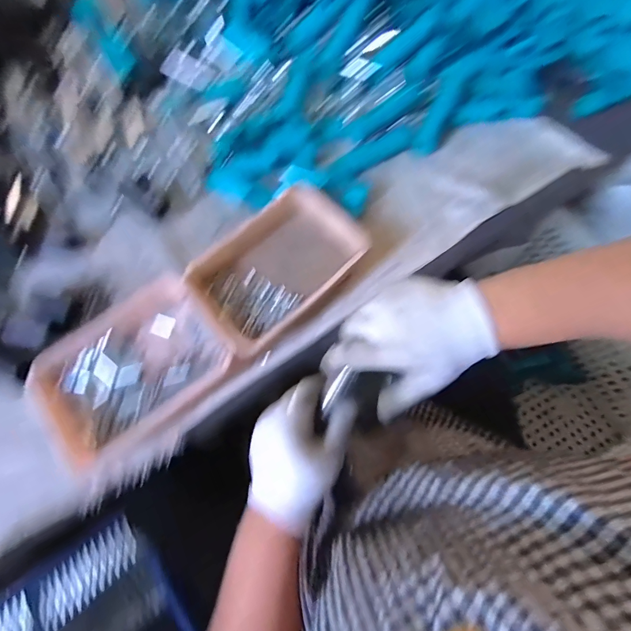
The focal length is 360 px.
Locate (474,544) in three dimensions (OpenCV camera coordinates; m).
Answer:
(0.102, 0.147, 0.229)

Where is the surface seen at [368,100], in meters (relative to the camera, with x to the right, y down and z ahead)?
(0.084, -0.339, 0.562)

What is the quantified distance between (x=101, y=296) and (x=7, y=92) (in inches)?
12.46

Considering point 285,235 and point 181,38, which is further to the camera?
point 181,38

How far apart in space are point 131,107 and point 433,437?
2.102 ft

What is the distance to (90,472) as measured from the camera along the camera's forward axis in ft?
1.250

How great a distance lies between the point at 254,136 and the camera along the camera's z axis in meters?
0.525

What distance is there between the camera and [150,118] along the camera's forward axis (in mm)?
534

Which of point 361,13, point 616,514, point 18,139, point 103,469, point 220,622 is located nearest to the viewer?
point 616,514

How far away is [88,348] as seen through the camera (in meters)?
0.425

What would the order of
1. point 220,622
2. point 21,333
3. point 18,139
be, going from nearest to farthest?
point 220,622
point 21,333
point 18,139

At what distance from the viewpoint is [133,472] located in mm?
400

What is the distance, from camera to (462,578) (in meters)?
0.202

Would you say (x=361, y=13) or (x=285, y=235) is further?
(x=361, y=13)

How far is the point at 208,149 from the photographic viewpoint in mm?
524

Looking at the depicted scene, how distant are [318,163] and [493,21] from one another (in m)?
0.305

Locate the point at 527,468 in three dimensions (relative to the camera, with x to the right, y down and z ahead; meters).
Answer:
(0.145, 0.105, 0.244)

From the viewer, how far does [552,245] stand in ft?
2.960

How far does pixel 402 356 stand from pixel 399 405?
5.4cm

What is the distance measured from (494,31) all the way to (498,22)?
10 mm

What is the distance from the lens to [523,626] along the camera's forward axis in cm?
15.8

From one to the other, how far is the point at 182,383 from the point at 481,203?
46.2 cm
